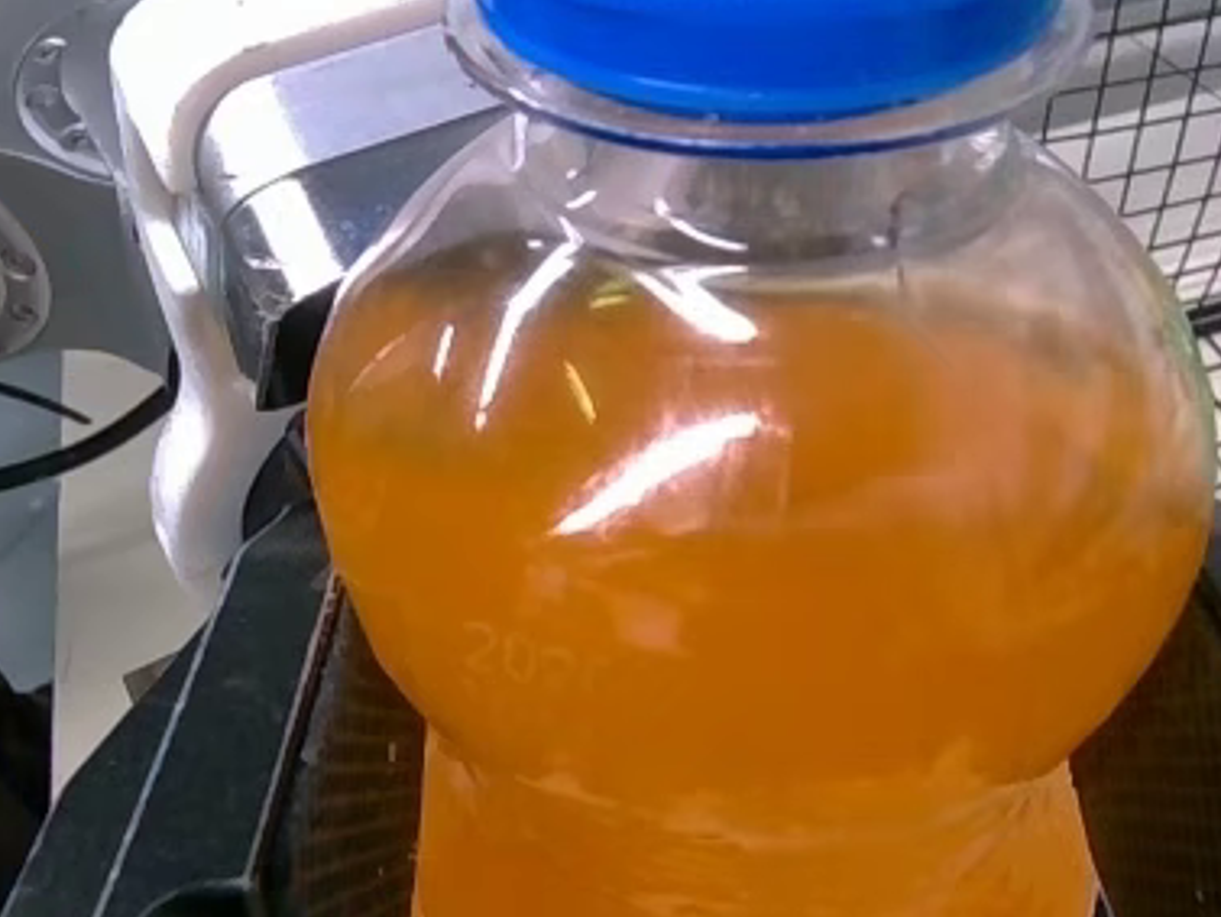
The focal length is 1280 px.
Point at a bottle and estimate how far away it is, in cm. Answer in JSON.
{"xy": [762, 416], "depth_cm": 6.2}
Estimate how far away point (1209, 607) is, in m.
0.073
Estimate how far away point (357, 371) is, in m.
0.069
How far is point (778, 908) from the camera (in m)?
0.076
